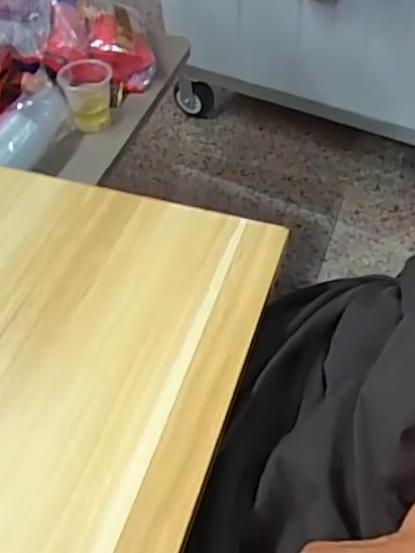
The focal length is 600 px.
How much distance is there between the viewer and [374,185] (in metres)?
1.44

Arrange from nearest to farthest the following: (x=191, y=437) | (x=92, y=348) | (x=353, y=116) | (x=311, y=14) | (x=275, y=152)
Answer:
(x=191, y=437)
(x=92, y=348)
(x=311, y=14)
(x=353, y=116)
(x=275, y=152)

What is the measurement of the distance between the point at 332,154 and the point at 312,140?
0.222 feet

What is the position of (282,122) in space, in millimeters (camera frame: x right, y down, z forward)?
(196, -403, 1570)

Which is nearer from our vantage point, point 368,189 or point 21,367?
point 21,367

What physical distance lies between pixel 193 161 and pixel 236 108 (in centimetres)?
20.3

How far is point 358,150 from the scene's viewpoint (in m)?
1.50

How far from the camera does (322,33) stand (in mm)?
1154

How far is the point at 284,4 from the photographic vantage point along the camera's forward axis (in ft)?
3.66

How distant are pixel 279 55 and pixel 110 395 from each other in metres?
1.06

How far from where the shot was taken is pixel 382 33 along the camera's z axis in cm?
113.7

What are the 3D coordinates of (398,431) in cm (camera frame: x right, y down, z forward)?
(9.8, 8.0, 31.7)

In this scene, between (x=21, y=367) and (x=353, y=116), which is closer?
(x=21, y=367)

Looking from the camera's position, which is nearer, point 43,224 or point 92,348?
point 92,348

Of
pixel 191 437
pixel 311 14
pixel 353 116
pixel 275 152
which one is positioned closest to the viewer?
pixel 191 437

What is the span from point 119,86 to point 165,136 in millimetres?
748

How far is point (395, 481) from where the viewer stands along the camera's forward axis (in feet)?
1.06

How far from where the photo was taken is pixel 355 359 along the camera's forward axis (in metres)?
0.38

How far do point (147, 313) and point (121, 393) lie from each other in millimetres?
56

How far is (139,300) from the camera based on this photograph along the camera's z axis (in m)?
0.39

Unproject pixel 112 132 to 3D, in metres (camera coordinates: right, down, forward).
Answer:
(-0.123, -0.187, 0.774)

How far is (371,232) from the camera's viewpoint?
135.8 centimetres

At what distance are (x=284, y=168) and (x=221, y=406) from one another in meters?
1.19
